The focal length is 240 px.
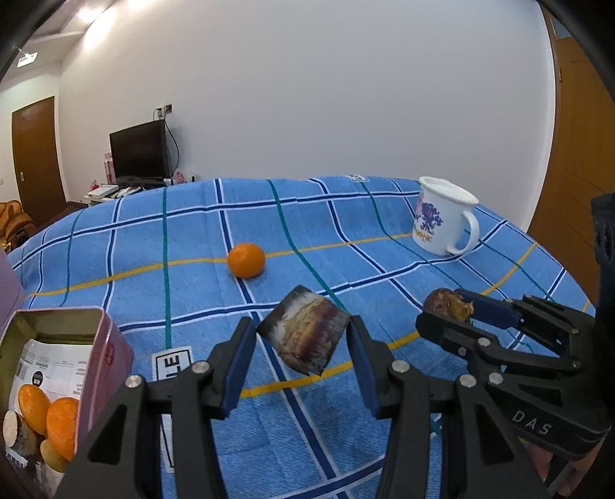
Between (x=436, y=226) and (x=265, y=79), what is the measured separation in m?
1.271

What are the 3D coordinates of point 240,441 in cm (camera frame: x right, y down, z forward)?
(-3.7, 10.9, 10.9)

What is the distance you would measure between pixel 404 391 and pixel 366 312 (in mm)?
148

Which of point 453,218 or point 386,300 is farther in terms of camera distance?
point 453,218

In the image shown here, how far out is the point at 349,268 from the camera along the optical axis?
26.5 cm

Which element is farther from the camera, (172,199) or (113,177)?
(113,177)

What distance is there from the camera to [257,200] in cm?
30.7

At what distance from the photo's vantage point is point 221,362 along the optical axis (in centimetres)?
8.1

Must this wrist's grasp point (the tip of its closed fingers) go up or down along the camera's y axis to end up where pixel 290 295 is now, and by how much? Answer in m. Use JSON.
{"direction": "up", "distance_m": 0.018}

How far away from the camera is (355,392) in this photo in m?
0.145

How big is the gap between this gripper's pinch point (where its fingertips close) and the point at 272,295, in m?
0.096

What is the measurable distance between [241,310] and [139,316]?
0.103 metres

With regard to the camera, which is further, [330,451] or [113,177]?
[113,177]

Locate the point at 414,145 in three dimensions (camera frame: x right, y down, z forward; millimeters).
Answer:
(574, -595, 984)

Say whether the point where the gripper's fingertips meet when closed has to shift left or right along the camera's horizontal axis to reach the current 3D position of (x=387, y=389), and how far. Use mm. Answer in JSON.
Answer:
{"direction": "right", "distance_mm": 30}

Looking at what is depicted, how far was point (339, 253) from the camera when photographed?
0.288 m

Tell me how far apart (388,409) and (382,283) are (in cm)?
19.2

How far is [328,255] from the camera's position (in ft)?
0.932

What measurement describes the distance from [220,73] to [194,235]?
4.611 feet

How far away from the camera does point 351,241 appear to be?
1.044ft

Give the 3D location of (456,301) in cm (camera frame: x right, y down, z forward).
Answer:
(10.2, 2.6, 12.8)

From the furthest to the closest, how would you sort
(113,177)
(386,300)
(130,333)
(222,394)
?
(113,177) → (386,300) → (130,333) → (222,394)

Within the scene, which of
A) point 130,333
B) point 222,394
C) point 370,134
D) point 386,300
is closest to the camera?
point 222,394

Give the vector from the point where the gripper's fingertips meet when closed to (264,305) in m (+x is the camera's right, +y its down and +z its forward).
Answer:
(-0.033, 0.004, 0.080)

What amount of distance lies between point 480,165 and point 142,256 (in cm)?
140.0

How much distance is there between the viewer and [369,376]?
0.248ft

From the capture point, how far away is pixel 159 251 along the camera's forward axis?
241mm
